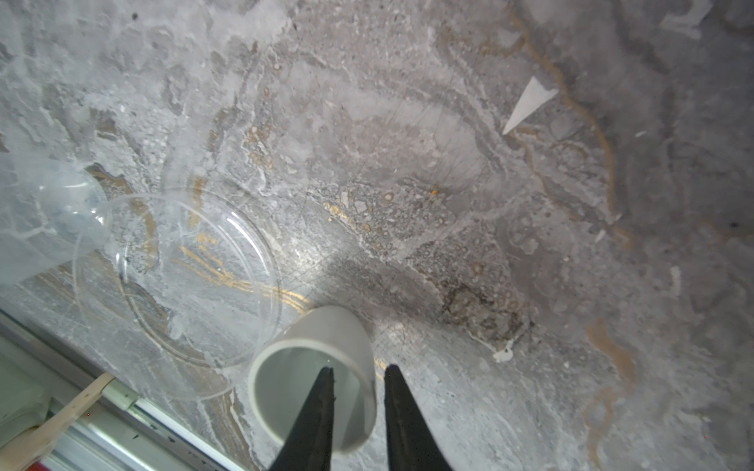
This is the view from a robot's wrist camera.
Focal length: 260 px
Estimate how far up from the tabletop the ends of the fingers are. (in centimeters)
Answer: 2.8
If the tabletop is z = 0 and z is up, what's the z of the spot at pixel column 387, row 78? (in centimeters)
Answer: 0.0
